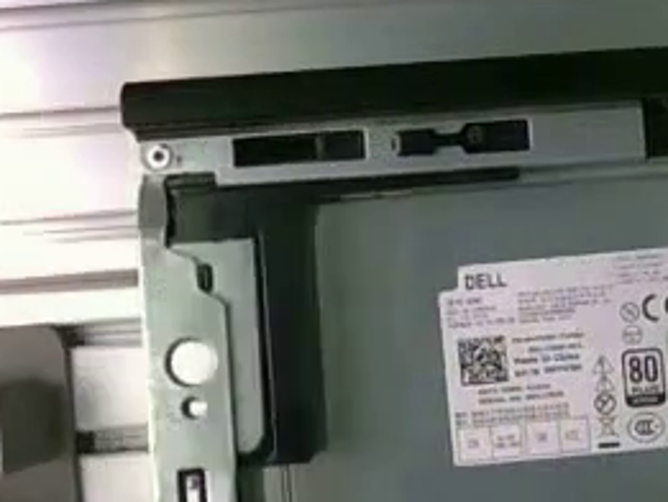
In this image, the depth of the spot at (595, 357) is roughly 212 mm.
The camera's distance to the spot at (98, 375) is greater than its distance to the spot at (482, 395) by 166 mm.
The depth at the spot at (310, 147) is 209 mm.
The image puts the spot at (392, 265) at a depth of 215 mm.
